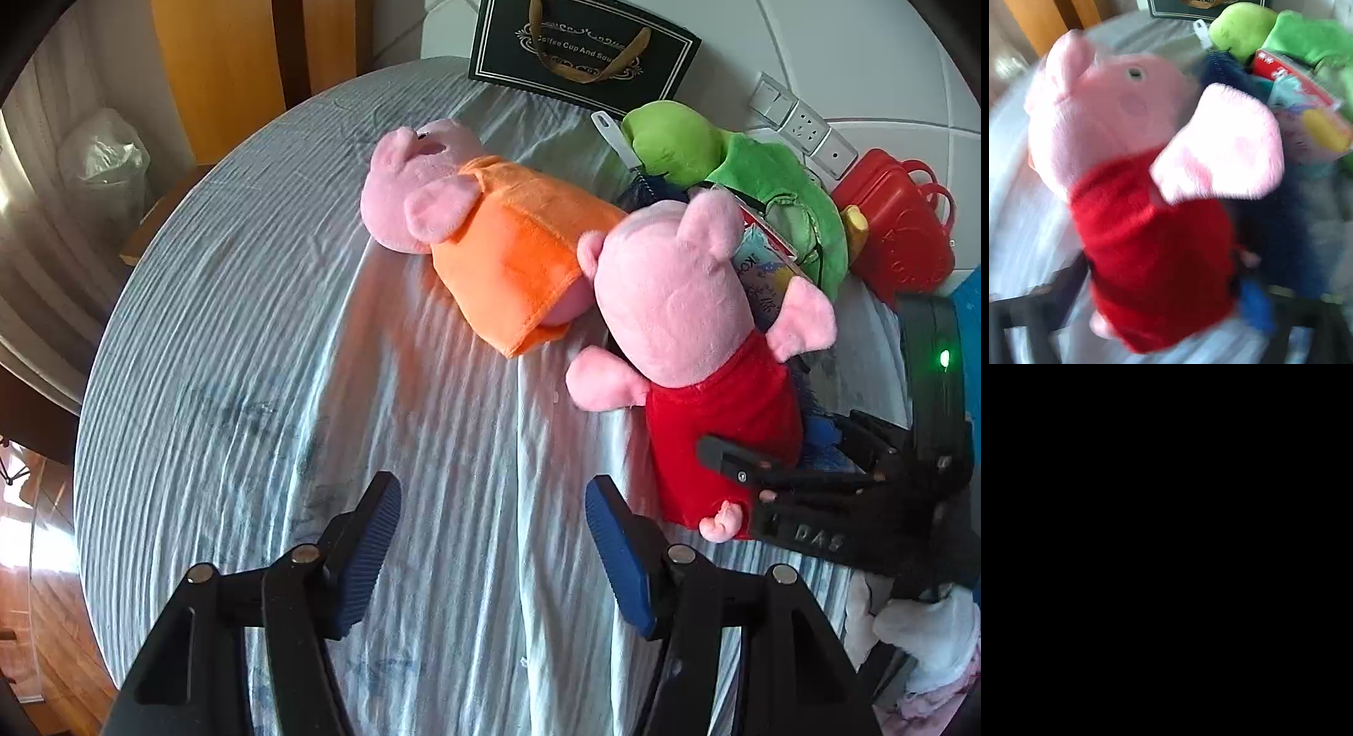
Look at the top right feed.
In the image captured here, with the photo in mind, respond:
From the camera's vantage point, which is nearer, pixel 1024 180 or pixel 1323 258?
pixel 1323 258

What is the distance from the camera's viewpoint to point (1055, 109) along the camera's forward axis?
4.02 inches

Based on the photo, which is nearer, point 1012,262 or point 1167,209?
point 1167,209

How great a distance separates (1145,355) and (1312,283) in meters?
0.164

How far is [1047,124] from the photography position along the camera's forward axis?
0.101 meters

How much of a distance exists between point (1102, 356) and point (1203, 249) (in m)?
0.159

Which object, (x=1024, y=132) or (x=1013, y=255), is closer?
(x=1013, y=255)

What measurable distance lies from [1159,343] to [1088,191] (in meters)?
0.098

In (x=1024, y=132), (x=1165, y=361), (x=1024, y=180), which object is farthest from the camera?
(x=1024, y=132)

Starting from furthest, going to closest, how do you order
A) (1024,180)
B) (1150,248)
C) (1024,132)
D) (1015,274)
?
(1024,132), (1024,180), (1015,274), (1150,248)

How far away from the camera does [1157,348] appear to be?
0.085 meters

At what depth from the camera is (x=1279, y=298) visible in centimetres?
6.3

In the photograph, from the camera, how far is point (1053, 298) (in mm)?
60

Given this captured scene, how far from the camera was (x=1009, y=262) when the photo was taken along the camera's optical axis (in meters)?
0.177

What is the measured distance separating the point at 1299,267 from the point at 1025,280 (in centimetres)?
28.7

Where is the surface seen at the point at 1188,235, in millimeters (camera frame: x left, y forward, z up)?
(-9, 101, -28)

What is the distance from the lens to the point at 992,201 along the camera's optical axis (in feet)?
0.732

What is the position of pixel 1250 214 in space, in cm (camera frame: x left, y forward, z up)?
(-6.7, 15.5, -2.6)

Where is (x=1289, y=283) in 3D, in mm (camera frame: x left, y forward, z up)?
(-101, 128, -82)

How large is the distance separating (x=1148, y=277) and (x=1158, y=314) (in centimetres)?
2.2

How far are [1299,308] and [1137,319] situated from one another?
0.080 metres

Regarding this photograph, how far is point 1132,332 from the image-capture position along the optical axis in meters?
0.083

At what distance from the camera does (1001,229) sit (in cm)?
19.9
